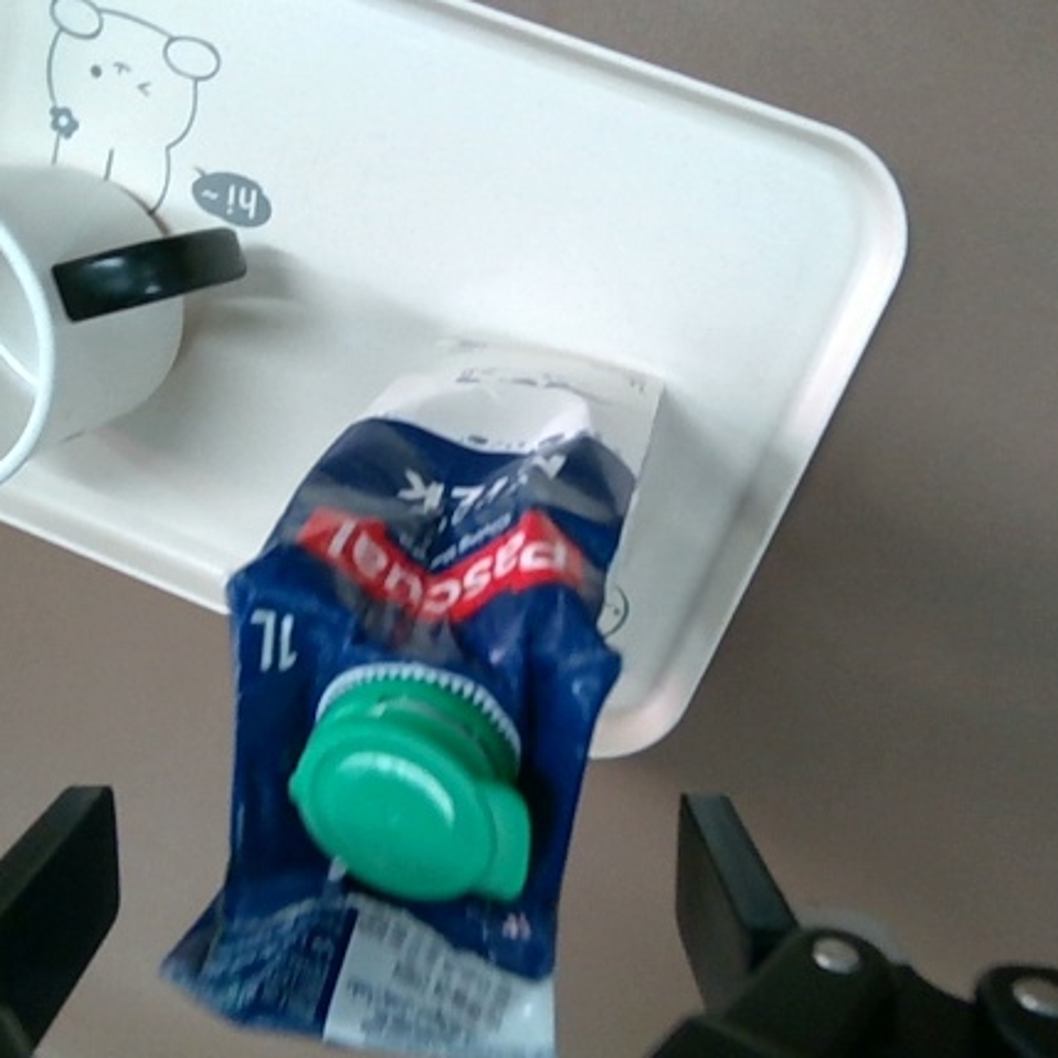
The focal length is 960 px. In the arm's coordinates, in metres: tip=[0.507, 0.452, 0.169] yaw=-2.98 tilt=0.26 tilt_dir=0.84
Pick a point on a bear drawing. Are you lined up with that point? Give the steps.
Bear drawing: pixel (127, 77)
Spot straight below the gripper: (407, 817)
Gap right in the picture ~ -0.133 m
Gap up in the picture ~ 0.142 m
Picture right, in the arm's axes = (cos(yaw), sin(yaw)) = (cos(-2.98), sin(-2.98)) = (-0.987, -0.161)
Picture up, in the arm's axes = (-sin(yaw), cos(yaw)) = (0.161, -0.987)
Move = gap right * picture right + gap up * picture up = -0.133 * (-0.987, -0.161) + 0.142 * (0.161, -0.987) = (0.154, -0.119) m
New position = tip + move = (0.507, 0.452) + (0.154, -0.119) = (0.661, 0.333) m
Distance to move = sqrt(0.154**2 + (-0.119)**2) = 0.195 m
Lined up (within 0.02 m)? 0.195 >= 0.02, so no
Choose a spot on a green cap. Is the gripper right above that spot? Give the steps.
Green cap: pixel (400, 787)
Spot straight below the gripper: (407, 817)
Gap right in the picture ~ 0.007 m
Gap up in the picture ~ 0.024 m
Picture right, in the arm's axes = (cos(yaw), sin(yaw)) = (cos(-2.98), sin(-2.98)) = (-0.987, -0.161)
Picture up, in the arm's axes = (-sin(yaw), cos(yaw)) = (0.161, -0.987)
Move = gap right * picture right + gap up * picture up = 0.007 * (-0.987, -0.161) + 0.024 * (0.161, -0.987) = (-0.003, -0.025) m
New position = tip + move = (0.507, 0.452) + (-0.003, -0.025) = (0.504, 0.427) m
Distance to move = sqrt((-0.003)**2 + (-0.025)**2) = 0.025 m
Lined up (within 0.02 m)? 0.025 >= 0.02, so no
